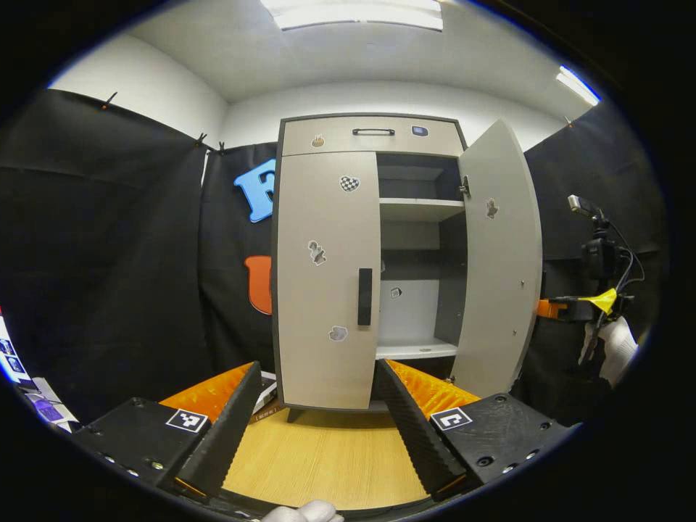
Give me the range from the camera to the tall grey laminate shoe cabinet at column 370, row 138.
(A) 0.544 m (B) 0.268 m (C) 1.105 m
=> (A) 0.544 m
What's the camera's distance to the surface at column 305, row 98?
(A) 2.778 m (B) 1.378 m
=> (B) 1.378 m
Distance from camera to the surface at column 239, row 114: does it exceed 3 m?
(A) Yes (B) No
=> (B) No
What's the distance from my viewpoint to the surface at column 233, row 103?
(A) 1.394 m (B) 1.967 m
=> (A) 1.394 m
